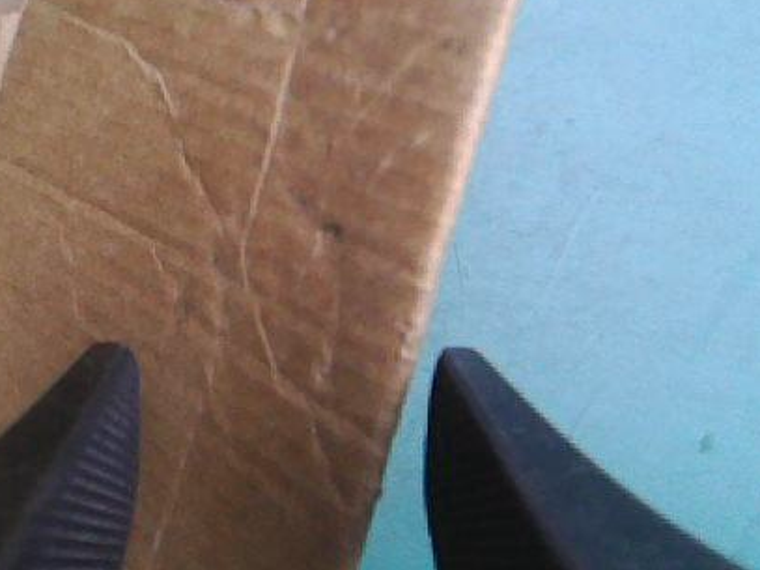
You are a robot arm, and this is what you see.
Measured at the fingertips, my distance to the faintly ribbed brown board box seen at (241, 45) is 5.4 centimeters.
